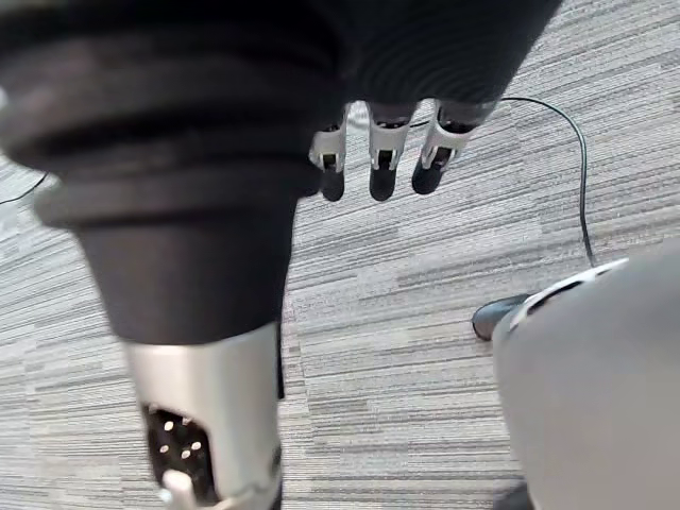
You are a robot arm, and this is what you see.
the point at (142, 476) depth estimate: 75.3 cm
nearer item, the point at (531, 362) vs the point at (629, 113): the point at (531, 362)
estimated depth of the point at (373, 261): 65.0 cm
more remote of the point at (509, 206) and the point at (355, 157): the point at (355, 157)
the point at (645, 126) distance from viewpoint: 50.1 cm
3D dist the point at (373, 261) to the point at (355, 157): 23.0 cm
